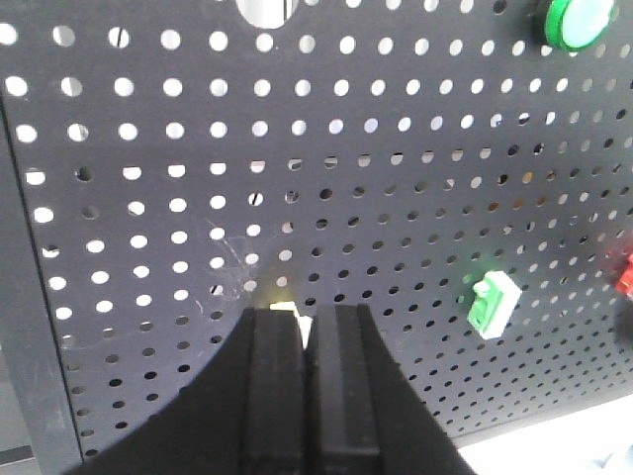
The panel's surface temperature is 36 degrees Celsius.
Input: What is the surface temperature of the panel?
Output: 36 degrees Celsius
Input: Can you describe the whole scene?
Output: A dark panel covered in rows of round holes fills most of the view, with a dark gripper reaching in from the bottom. A rounded green piece is at the upper right, a green and white block is at the right, and something red shows at the right edge. A small pale yellow and white item is partly hidden behind the gripper.
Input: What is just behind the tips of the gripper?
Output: A small pale yellow and white item is just behind the gripper tips, against the dark panel.
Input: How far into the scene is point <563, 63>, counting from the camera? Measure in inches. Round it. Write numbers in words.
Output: Nine inches.
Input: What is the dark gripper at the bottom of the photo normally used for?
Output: It is used to grasp and hold objects so they can be picked up or moved.
